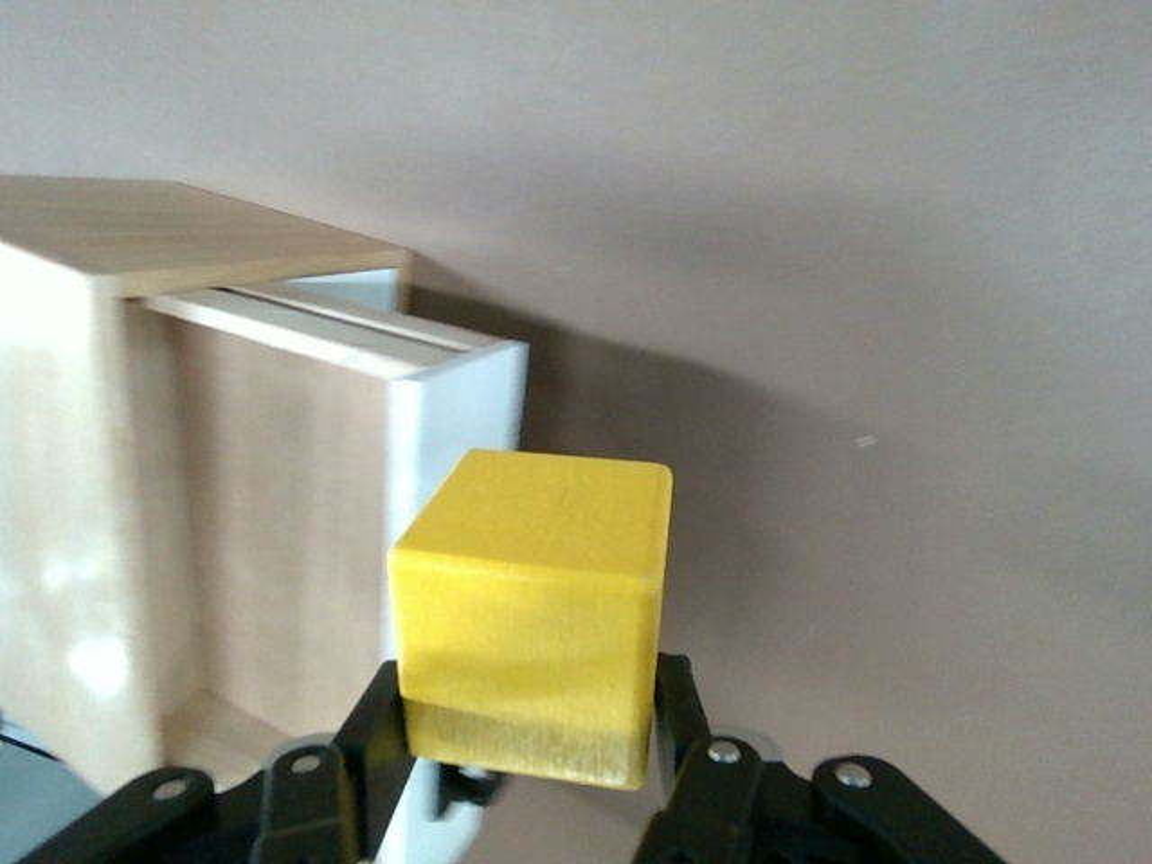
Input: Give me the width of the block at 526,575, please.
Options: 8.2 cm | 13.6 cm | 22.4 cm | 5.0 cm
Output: 5.0 cm
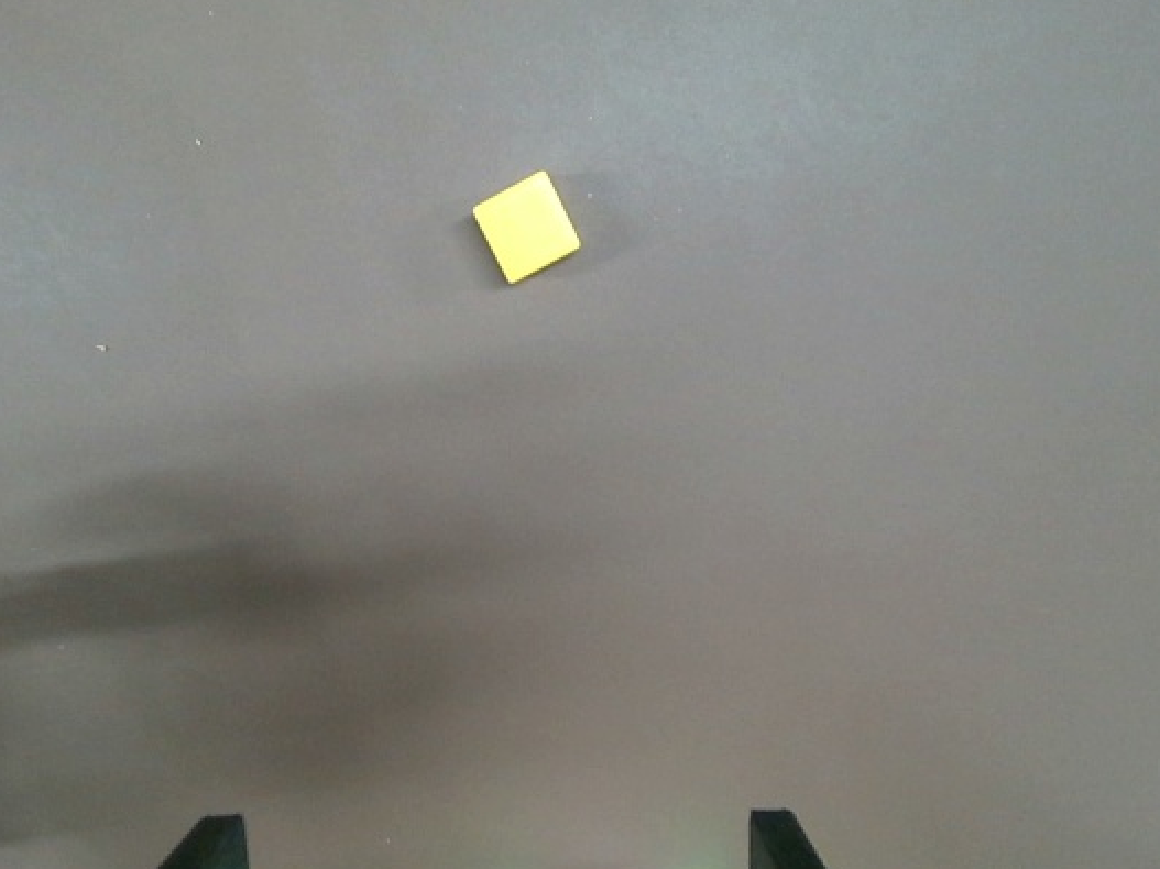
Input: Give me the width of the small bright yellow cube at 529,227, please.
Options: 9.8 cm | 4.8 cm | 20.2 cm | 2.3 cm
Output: 4.8 cm
